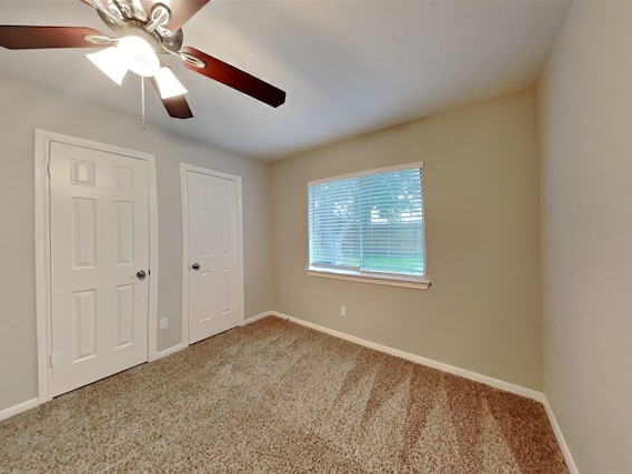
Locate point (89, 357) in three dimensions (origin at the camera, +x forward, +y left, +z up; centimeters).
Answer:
(207, 188, -101)

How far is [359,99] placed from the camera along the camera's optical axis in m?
1.84

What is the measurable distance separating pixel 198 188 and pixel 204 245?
0.68 m

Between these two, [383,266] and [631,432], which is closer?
[631,432]

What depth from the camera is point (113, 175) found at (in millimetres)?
2199

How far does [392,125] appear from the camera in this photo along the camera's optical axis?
227 cm

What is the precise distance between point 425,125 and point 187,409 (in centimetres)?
301

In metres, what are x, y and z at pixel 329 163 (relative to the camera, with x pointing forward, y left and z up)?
(2.85, -0.19, 0.91)

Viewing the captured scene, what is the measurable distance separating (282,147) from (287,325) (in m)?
2.31

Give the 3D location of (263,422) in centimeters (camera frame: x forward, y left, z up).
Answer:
(157, 33, -124)

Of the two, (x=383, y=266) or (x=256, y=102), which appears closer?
(x=256, y=102)

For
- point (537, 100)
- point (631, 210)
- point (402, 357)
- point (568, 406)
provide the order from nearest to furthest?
1. point (631, 210)
2. point (568, 406)
3. point (537, 100)
4. point (402, 357)

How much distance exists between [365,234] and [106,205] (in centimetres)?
244

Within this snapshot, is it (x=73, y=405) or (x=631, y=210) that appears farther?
(x=73, y=405)

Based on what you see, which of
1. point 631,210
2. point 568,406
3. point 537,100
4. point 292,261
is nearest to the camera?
point 631,210

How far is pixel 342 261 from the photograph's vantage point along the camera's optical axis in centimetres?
280

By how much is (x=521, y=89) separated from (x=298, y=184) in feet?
7.86

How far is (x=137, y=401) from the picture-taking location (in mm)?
1828

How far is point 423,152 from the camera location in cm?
209

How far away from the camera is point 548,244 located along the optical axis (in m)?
1.42

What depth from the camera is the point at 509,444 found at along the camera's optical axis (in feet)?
4.18

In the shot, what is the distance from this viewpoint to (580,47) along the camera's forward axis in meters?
0.97

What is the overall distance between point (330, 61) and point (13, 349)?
293cm
